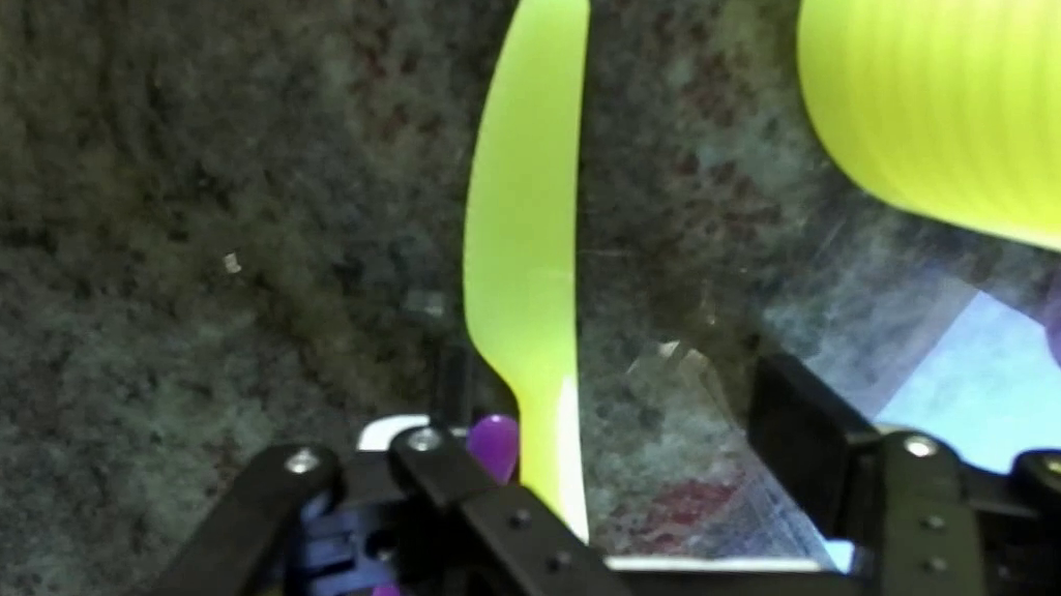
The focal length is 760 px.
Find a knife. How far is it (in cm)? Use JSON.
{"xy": [527, 222], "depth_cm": 15.1}
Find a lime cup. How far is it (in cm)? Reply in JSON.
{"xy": [974, 78], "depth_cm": 9.9}
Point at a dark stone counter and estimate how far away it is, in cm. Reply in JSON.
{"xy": [166, 282], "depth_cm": 15.8}
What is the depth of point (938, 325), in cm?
15.9
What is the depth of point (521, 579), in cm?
8.5
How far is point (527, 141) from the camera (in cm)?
14.5
